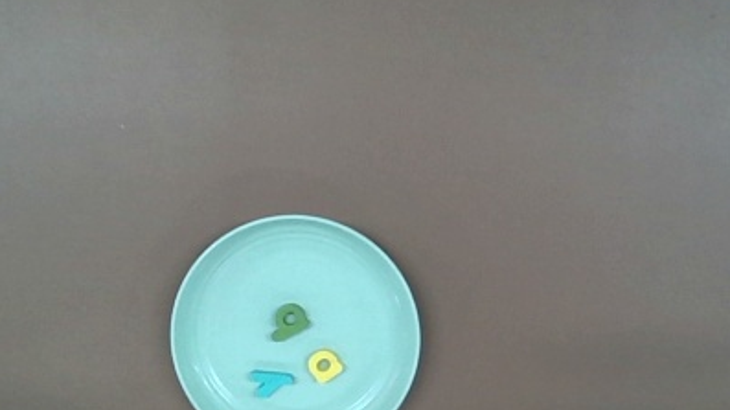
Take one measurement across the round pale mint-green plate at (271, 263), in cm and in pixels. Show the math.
Physical size ≈ 19.8 cm
Opposite edges: (171, 337), (420, 337)
Size in the image = 420 - 171 = 249 px
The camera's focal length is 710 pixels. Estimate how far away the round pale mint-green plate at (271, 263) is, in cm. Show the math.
Distance from the camera = focal length * physical size / size in the image = 710 * 19.8 / 249 = 56.5 cm
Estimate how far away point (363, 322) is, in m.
0.582
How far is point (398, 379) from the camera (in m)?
0.575
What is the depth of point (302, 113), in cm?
56.7
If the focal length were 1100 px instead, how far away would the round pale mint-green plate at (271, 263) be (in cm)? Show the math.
Distance from the camera = focal length * physical size / size in the image = 1100 * 19.8 / 249 = 87.5 cm
